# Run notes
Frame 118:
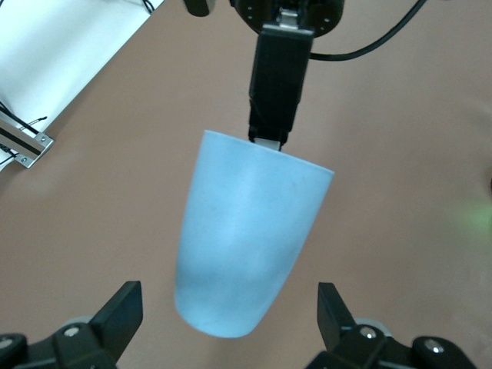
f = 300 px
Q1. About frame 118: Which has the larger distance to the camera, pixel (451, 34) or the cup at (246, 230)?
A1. pixel (451, 34)

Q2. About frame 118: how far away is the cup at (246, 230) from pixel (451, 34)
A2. around 941 millimeters

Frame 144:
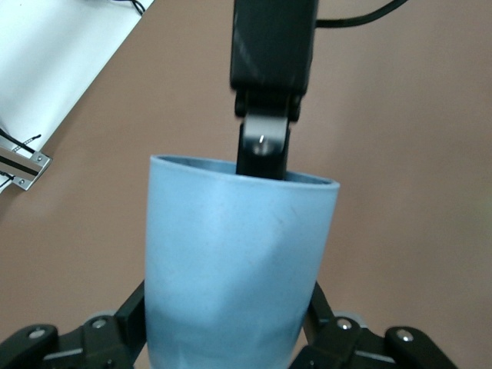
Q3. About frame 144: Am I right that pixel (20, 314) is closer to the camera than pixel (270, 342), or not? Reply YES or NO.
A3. NO

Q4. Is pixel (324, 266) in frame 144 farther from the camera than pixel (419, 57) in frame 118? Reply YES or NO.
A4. NO

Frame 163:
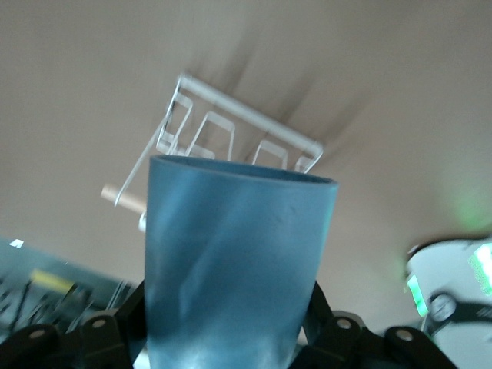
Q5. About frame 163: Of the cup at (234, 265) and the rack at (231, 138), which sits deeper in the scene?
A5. the rack

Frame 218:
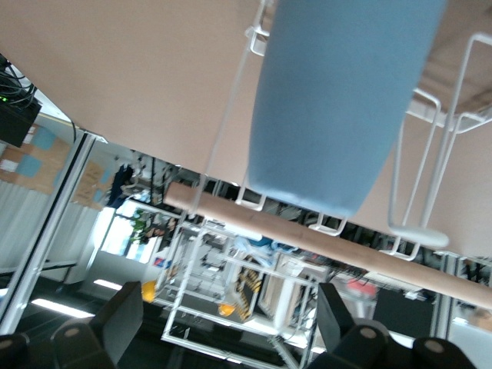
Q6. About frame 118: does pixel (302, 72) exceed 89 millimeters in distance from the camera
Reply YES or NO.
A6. YES

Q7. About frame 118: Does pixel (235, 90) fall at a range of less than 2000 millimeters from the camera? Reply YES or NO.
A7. YES

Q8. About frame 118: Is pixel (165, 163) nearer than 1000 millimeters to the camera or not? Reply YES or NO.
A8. YES

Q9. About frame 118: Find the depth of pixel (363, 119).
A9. around 713 millimeters

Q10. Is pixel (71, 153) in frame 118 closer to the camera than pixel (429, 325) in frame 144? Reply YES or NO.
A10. NO

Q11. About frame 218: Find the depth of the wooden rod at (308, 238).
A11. around 180 millimeters

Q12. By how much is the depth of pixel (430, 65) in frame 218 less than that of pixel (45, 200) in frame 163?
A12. 422 millimeters

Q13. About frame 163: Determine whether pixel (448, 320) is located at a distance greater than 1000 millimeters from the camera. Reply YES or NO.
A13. NO

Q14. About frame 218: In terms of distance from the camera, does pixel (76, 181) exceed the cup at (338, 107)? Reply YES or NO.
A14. YES

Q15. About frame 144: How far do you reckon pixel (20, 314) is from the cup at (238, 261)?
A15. around 655 millimeters

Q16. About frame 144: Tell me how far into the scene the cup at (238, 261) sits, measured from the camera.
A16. around 100 millimeters

